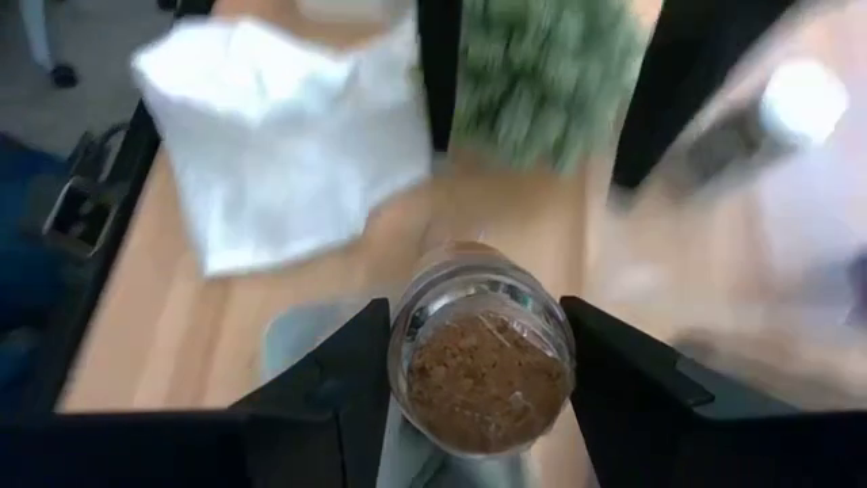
1. Camera-to-small jar at (470, 283) range?
0.089 metres.
2. Give an estimate of the distance between the lid at (805, 96) and the small jar at (470, 283).
0.295 metres.
3. How much jaw opening does the small jar at (470, 283) require?
0.038 metres.
